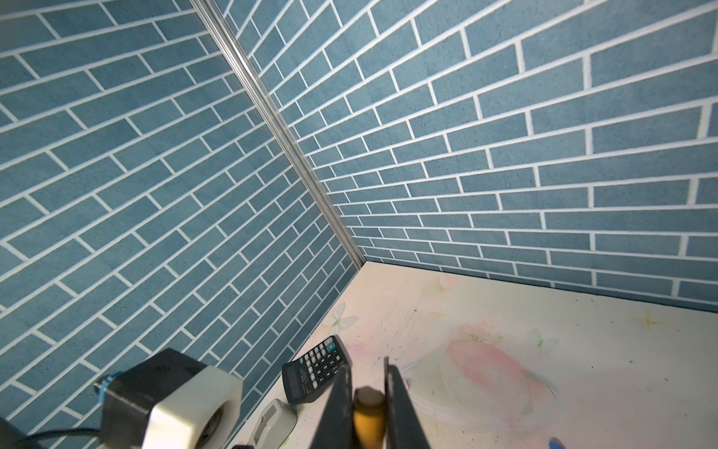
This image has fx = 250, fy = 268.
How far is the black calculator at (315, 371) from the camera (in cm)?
54.6
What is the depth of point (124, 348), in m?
0.49
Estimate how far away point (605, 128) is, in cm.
31.4
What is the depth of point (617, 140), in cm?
31.5
